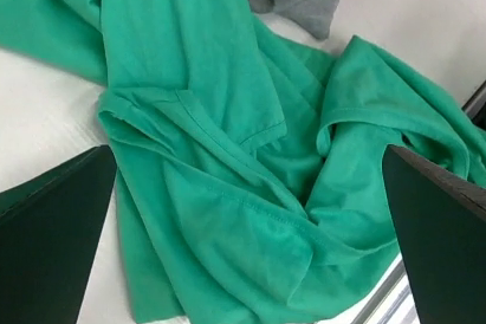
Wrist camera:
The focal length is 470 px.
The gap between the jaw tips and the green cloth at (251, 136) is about 15 cm.
